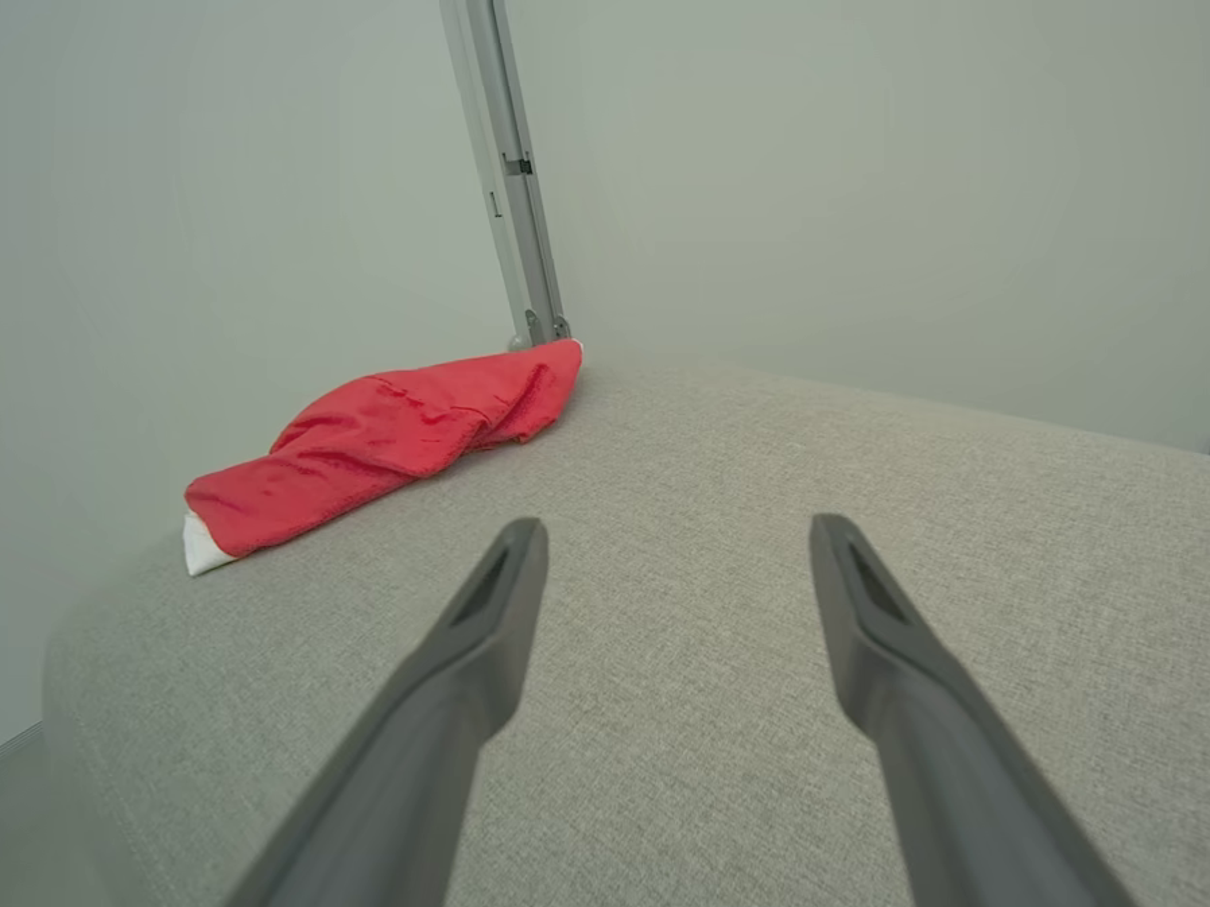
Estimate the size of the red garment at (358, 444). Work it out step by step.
True size ≈ 29.4 cm
Edges: (194, 514), (581, 351)
Apparent size = √((581 - 194)² + (514 - 351)²) = 420 px
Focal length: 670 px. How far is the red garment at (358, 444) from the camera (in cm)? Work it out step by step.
Distance = focal length × true size / apparent size = 670 × 29.4 / 420 = 46.9 cm
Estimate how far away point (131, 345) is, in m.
0.687
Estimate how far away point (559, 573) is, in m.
0.340
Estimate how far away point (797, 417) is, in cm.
46.1
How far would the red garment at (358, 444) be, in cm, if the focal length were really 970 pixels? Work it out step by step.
Distance = focal length × true size / apparent size = 970 × 29.4 / 420 = 67.9 cm
